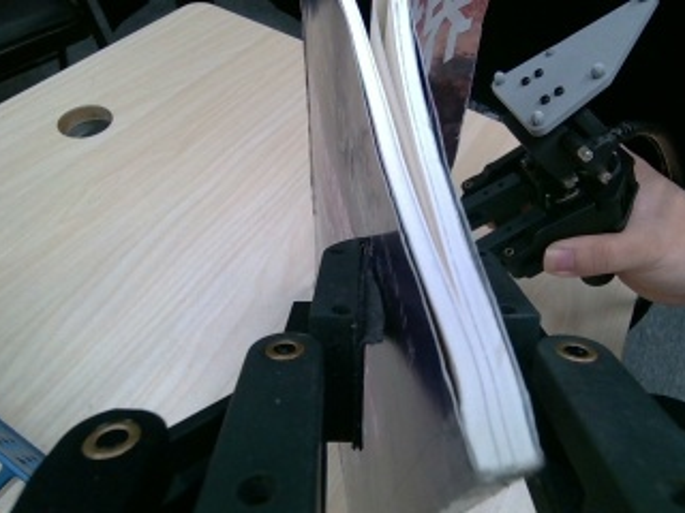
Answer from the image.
### Tell which is farther away: the spot at pixel [623, 152] or the spot at pixel [26, 78]. Answer in a sentence.
That would be the spot at pixel [26, 78].

### The spot at pixel [576, 266] — depth in cm? Tell me briefly.
23.6 centimetres.

### Straight-line distance, the spot at pixel [236, 82] to the spot at pixel [223, 161] in cm? Tell me briefly.
Just about 12.6 centimetres.

### I need to know which of the spot at pixel [105, 178] and the spot at pixel [50, 340] is farther from the camera. Answer in a sentence.
The spot at pixel [105, 178] is farther.

### Which of these two is further from the camera: the spot at pixel [236, 82], the spot at pixel [223, 161]? Answer in a sentence.
It would be the spot at pixel [236, 82].

### For the log: distance between the spot at pixel [576, 266] and the spot at pixel [105, 178] in cm? Answer in a sentence.
My estimate is 38.7 centimetres.

### How far is the spot at pixel [623, 152] away from the spot at pixel [26, 78] in cm? Answer in a sentence.
It comes to 186.5 centimetres.

